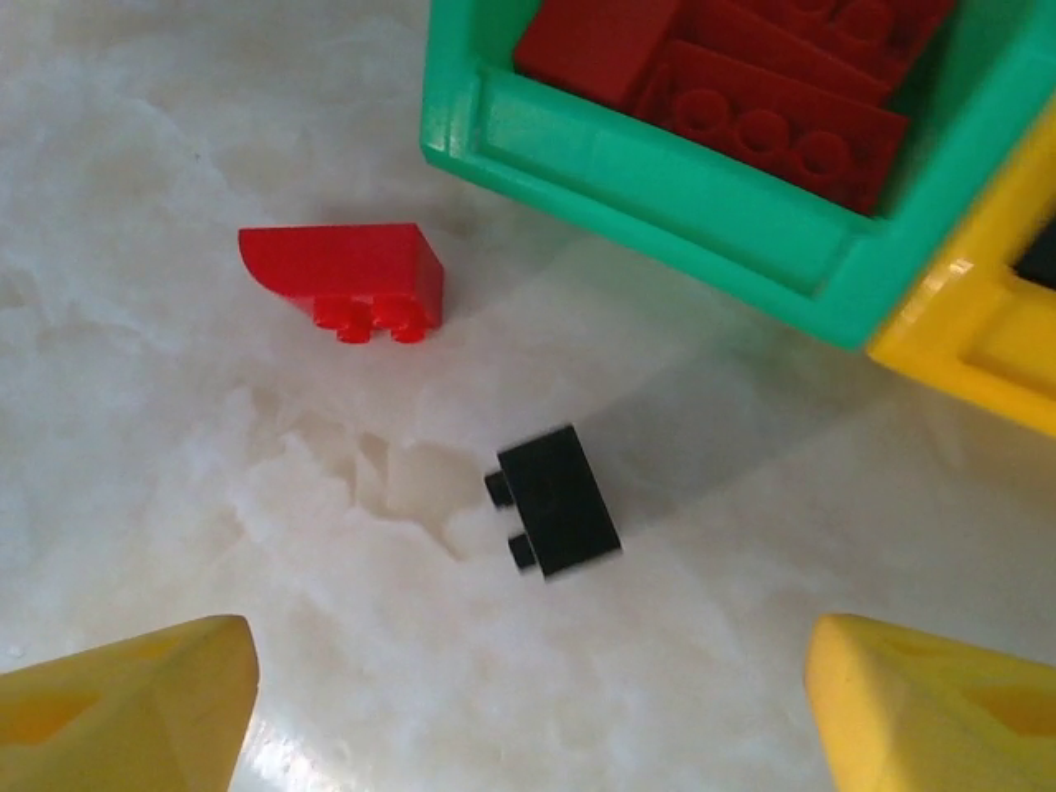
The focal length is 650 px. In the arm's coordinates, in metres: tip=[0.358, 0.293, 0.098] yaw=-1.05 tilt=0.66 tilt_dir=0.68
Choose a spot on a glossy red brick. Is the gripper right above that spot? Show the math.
Glossy red brick: pixel (347, 278)
Spot straight below the gripper: (567, 595)
Offset right in the picture ≈ -0.051 m
Offset up in the picture ≈ 0.079 m
Picture right, in the arm's axes = (cos(yaw), sin(yaw)) = (cos(-1.05), sin(-1.05)) = (0.498, -0.867)
Picture up, in the arm's axes = (-sin(yaw), cos(yaw)) = (0.867, 0.498)
Move = offset right · picture right + offset up · picture up = -0.051 · (0.498, -0.867) + 0.079 · (0.867, 0.498) = (0.043, 0.084) m
New position = tip + move = (0.358, 0.293) + (0.043, 0.084) = (0.401, 0.377) m
Distance to move = √(0.043² + 0.084²) = 0.094 m
Lined up (within 0.02 m)? 0.094 ≥ 0.02, so no
